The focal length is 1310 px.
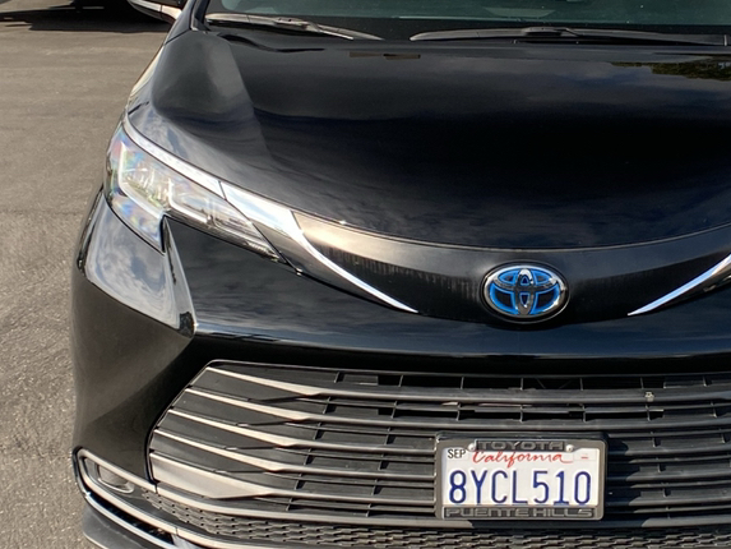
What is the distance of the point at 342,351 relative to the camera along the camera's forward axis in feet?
7.90

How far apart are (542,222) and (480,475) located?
1.59ft

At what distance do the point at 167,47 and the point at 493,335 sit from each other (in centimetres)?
145

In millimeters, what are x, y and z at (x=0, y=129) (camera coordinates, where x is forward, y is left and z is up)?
(7728, 2047, 827)

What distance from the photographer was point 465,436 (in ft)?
7.86

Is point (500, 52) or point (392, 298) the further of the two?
point (500, 52)

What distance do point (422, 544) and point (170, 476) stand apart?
51cm

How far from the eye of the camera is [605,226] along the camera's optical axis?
96.4 inches

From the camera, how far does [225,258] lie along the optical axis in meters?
2.58

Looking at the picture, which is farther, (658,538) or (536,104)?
(536,104)

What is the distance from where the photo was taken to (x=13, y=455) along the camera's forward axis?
3.75 m

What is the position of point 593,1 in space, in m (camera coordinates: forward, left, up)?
(3.67, -0.65, 0.78)

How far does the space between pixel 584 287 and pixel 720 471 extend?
0.43 m

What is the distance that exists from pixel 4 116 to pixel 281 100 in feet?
18.0

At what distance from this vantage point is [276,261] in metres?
2.54

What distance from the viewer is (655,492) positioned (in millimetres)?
2404

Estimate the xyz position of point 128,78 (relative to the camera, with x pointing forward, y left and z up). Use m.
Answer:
(9.21, 1.61, 1.35)

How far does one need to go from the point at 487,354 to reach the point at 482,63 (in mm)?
1001

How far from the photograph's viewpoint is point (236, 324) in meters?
2.47

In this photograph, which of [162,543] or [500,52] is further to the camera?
[500,52]

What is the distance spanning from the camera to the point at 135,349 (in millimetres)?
2613
